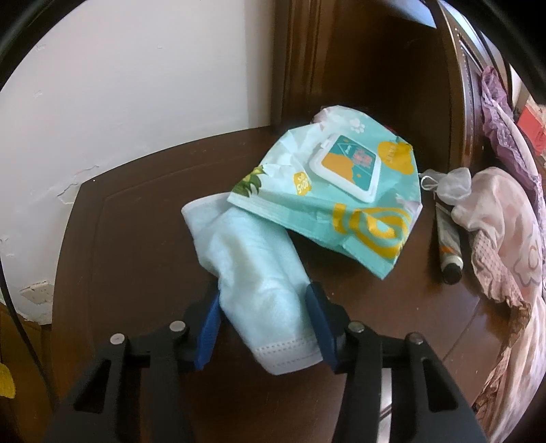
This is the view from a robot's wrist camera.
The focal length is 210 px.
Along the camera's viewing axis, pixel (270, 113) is 0.266 m out.
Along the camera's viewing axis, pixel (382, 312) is 0.124 m out.
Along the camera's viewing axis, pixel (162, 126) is 0.220 m out.
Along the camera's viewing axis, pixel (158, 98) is 0.190 m out.
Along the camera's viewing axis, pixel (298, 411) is 0.087 m out.
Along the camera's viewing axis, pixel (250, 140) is 0.254 m out.
